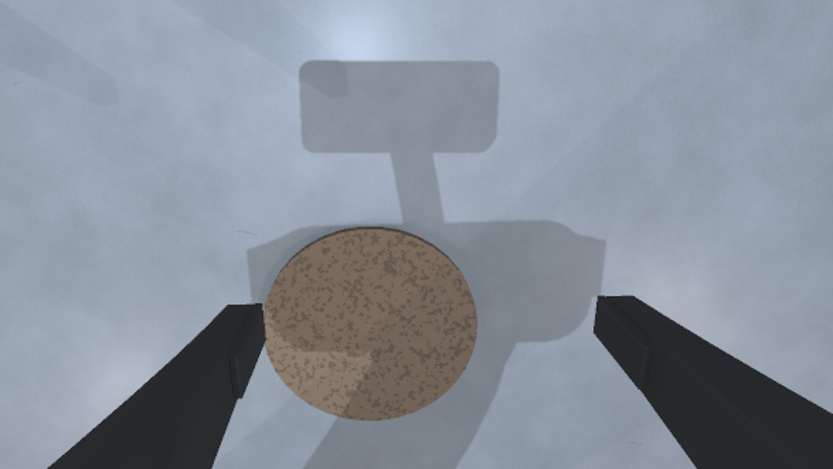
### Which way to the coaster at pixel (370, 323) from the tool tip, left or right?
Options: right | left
left

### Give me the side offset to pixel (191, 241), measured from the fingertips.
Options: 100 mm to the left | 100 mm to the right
100 mm to the left

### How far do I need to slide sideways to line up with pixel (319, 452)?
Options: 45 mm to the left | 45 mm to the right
45 mm to the left

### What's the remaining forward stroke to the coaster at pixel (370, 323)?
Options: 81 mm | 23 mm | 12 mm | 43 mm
81 mm

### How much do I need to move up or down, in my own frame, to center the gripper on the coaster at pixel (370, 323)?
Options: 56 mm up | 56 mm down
56 mm down

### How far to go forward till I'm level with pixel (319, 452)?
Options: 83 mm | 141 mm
83 mm

